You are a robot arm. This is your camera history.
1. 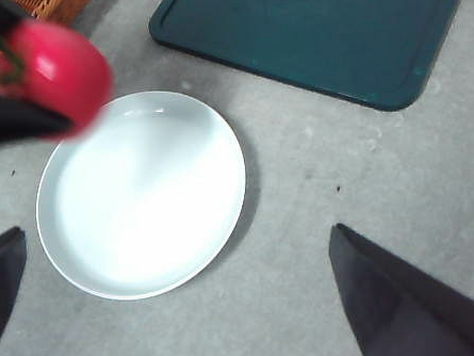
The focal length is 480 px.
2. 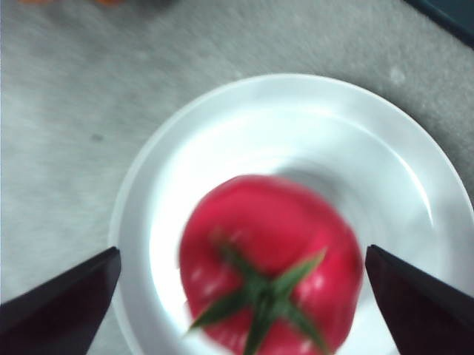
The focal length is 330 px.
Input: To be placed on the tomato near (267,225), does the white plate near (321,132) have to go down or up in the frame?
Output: down
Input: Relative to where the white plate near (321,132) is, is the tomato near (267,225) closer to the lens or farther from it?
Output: closer
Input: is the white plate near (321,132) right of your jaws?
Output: yes
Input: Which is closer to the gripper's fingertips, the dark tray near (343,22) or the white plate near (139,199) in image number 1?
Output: the white plate
